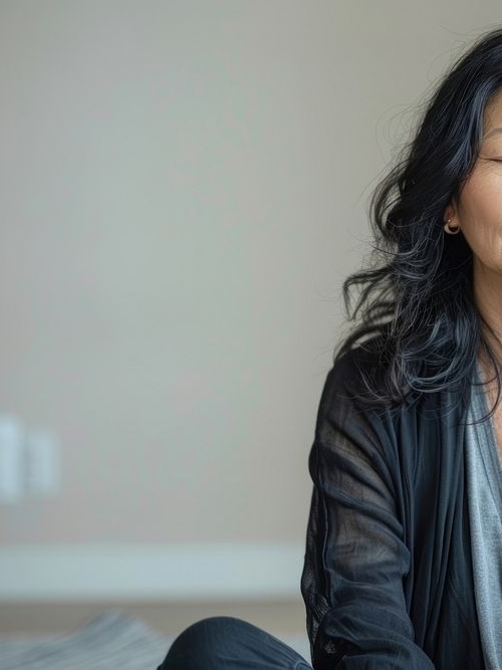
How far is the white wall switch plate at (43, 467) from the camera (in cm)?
371.3
